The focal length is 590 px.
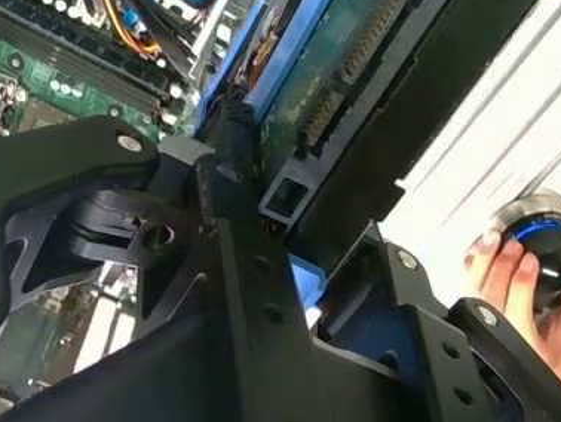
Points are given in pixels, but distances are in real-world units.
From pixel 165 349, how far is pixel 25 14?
0.34m

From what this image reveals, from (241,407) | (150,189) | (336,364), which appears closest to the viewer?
(241,407)

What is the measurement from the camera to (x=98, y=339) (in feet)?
1.57

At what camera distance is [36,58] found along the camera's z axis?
0.38 metres

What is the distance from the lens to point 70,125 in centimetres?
10.4

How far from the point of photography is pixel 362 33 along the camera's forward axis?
113 millimetres

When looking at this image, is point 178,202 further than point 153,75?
No

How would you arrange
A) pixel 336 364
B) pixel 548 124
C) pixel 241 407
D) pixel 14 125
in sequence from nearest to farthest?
pixel 241 407 → pixel 336 364 → pixel 14 125 → pixel 548 124

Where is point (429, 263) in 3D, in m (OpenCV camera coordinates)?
(0.127, 0.045, 0.515)

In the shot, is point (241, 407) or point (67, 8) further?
point (67, 8)

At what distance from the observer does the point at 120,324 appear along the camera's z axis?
0.50 m

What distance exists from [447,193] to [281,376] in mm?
432

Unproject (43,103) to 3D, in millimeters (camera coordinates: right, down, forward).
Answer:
(-169, -77, 409)

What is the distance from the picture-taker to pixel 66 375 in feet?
1.42

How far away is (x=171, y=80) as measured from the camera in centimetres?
39.2

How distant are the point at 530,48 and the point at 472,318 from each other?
0.36 m

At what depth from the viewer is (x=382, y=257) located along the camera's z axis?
0.12 meters

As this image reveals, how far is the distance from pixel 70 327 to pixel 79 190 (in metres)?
0.40

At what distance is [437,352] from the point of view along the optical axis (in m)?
0.09

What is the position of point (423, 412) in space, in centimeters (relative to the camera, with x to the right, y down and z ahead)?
(1.9, 2.7, 8.1)

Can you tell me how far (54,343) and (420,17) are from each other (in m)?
0.42

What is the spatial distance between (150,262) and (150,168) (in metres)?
0.02

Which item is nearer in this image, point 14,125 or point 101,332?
point 14,125
